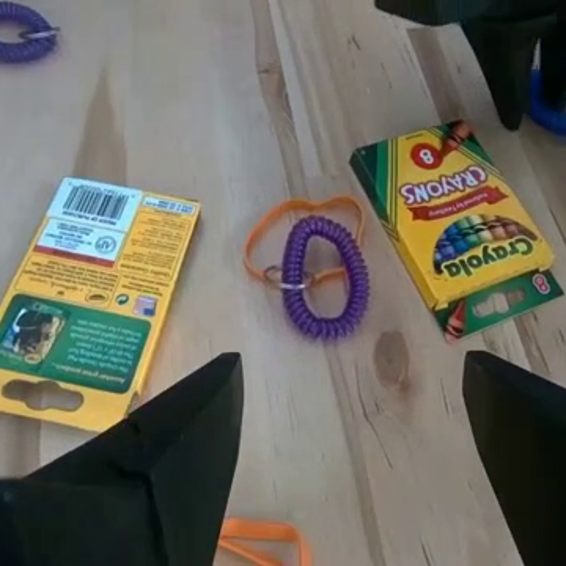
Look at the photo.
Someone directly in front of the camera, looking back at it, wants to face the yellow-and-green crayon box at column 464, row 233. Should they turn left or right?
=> Left
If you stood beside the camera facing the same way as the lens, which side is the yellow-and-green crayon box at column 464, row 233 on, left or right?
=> Right
